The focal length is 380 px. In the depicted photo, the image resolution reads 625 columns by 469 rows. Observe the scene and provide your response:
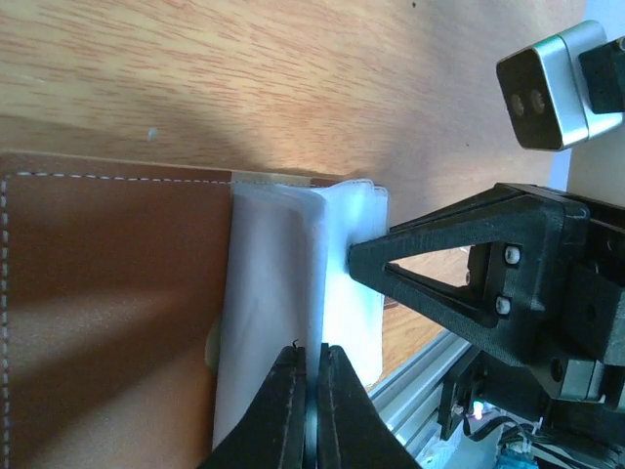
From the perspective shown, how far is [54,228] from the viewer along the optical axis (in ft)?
0.275

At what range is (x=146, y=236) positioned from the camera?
3.97 inches

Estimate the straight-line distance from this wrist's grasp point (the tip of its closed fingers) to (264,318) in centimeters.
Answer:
2.7

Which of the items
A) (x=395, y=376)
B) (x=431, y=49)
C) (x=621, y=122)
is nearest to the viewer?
(x=621, y=122)

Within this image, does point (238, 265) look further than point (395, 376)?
No

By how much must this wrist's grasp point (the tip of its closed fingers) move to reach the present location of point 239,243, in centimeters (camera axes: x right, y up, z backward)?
(-2.3, 3.0, -2.6)

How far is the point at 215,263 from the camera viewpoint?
12.0cm

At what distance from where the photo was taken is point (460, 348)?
358 mm

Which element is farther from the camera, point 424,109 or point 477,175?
point 477,175

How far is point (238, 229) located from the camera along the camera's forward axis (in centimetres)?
12.1

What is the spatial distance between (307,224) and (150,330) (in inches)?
2.10

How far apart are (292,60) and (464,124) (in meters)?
0.175

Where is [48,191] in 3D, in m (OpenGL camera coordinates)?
(-0.056, 0.009, -0.082)

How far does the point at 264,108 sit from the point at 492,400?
0.387 metres

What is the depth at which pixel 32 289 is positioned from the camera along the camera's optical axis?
8.2cm

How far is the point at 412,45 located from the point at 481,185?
0.555 feet

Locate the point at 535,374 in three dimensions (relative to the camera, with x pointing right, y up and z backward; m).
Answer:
(0.086, -0.054, -0.143)

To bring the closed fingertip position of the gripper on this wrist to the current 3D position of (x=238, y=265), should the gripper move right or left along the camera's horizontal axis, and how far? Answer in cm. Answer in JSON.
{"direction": "left", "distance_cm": 2.3}

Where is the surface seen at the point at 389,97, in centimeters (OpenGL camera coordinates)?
(3.8, 6.3, -18.0)

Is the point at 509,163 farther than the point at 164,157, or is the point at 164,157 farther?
the point at 509,163

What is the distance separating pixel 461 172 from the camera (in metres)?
0.275

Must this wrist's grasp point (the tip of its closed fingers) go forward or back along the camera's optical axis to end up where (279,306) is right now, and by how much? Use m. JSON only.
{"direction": "forward", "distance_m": 0.017}

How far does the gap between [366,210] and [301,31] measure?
0.265 ft

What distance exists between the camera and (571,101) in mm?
131

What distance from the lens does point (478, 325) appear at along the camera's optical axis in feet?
0.487

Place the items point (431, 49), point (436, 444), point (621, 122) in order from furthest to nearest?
point (436, 444), point (431, 49), point (621, 122)
